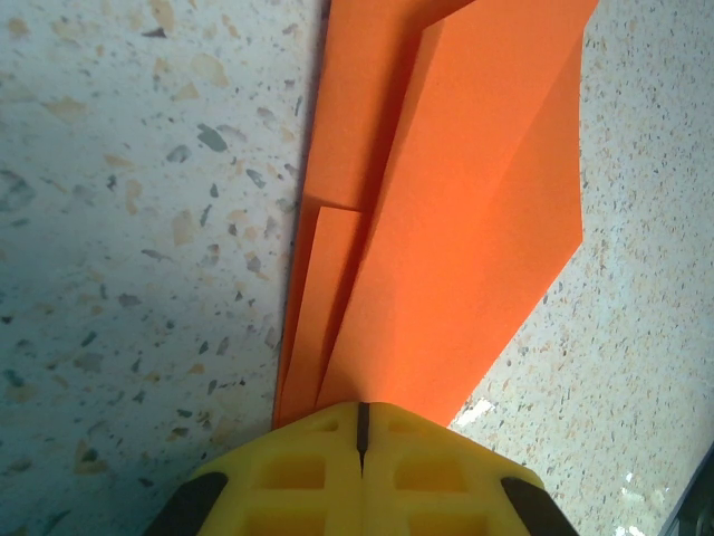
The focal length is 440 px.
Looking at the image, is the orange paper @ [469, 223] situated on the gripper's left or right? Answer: Should be right.
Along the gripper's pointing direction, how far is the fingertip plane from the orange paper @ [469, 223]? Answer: 23 mm forward.
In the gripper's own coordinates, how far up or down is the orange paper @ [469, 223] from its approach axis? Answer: The gripper should go 38 mm up.
